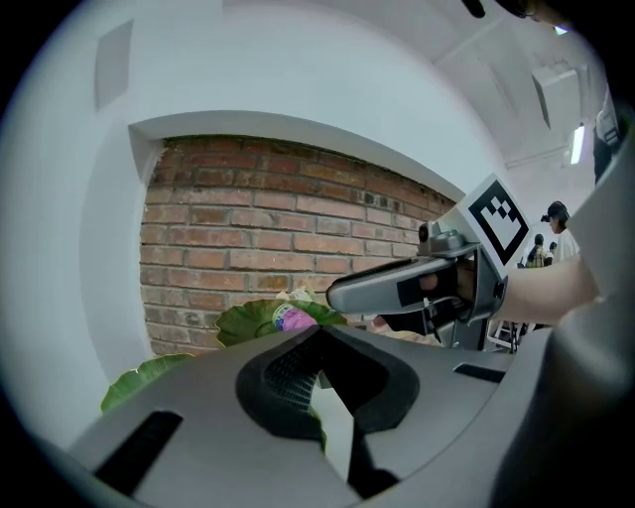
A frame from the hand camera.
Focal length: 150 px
1. Pixel <346, 310> is it farther from camera than pixel <184, 273>? True or false?
false
2. How far from pixel <346, 310> is pixel <340, 183> (cm)?
45 cm
3. Is pixel <401, 245> nearer to the camera than pixel <393, 128>, or the other way round?
pixel <393, 128>
4. How far off is pixel <340, 183> from whoever took this picture (cm)?
46 cm
5. Less than 39 cm between the lens and pixel <448, 190>? True or false?
false
6. What's the distance from my viewpoint to pixel <211, 148> (cm)?
34 cm
7. Between pixel <448, 190> and pixel <401, 245>, how far is it (cm)?
36 cm
